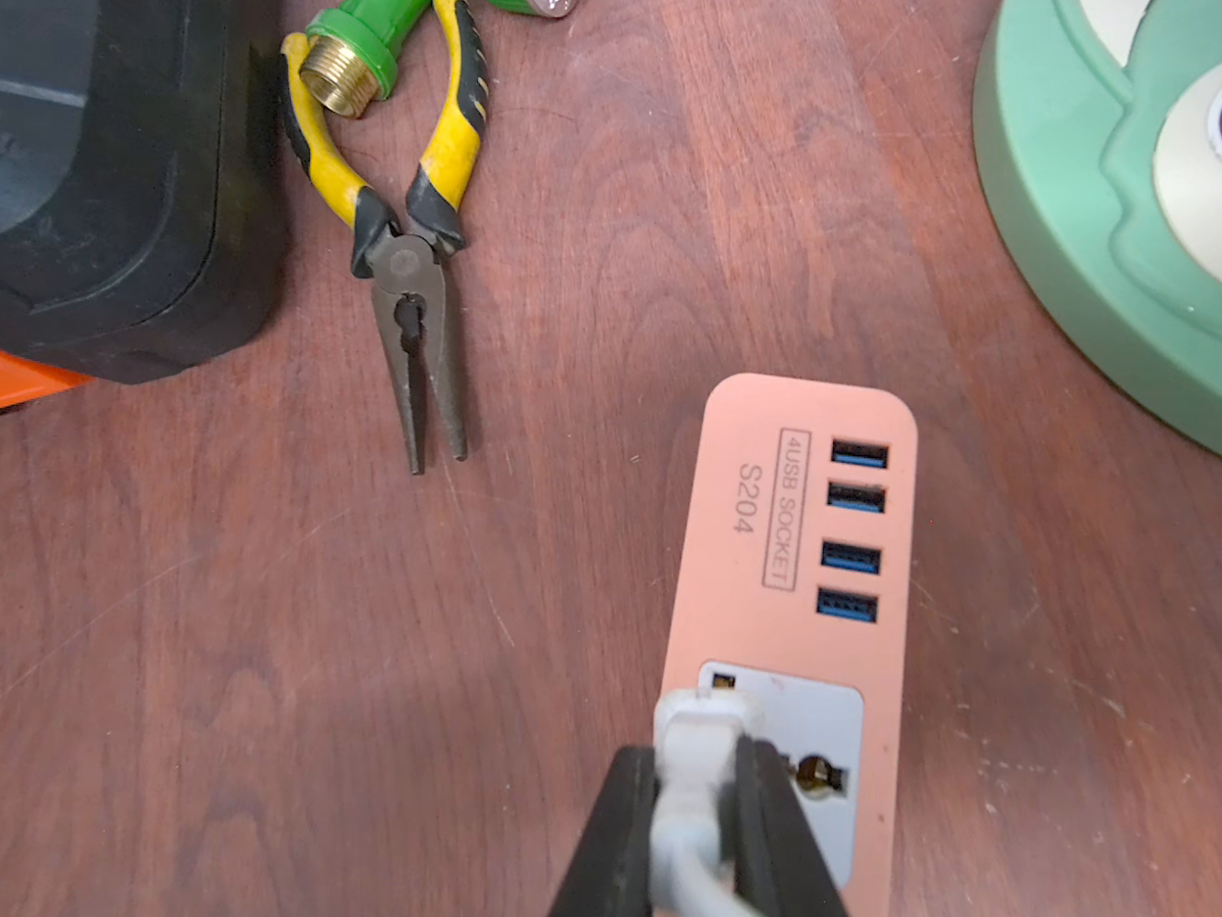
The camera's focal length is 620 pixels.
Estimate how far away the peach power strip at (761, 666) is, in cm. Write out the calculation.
Physical size ~ 4.9 cm
Opposite edges: (666, 661), (902, 675)
Size in pixels = sqrt((902 - 666)**2 + (675 - 661)**2) = 236 px
Depth = focal length * physical size / size in pixels = 620 * 4.9 / 236 = 12.9 cm
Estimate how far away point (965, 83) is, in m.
0.210
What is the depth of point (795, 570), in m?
0.134
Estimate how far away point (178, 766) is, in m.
0.171
